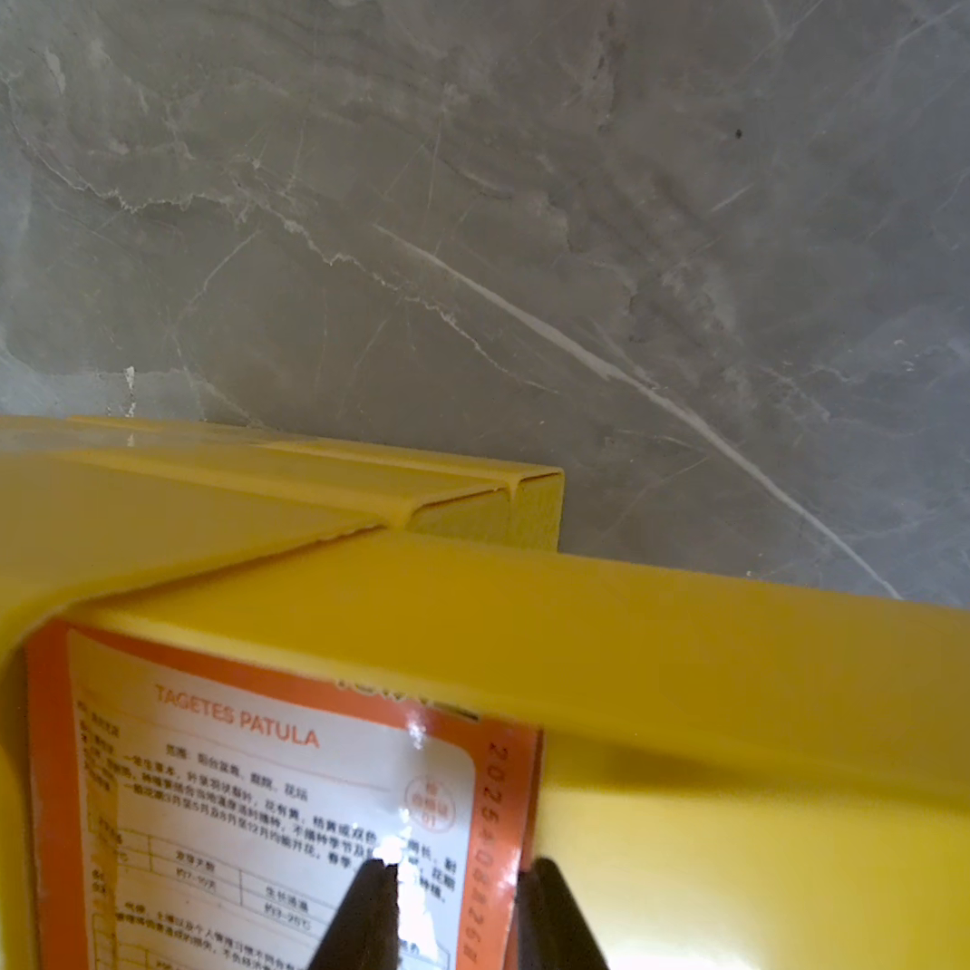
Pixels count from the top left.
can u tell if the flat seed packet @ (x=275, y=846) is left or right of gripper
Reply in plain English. Horizontally, the flat seed packet @ (x=275, y=846) is offset from the gripper to the left.
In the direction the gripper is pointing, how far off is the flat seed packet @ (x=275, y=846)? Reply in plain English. The fingertips would come level with the flat seed packet @ (x=275, y=846) after a forward move of 0.7 in.
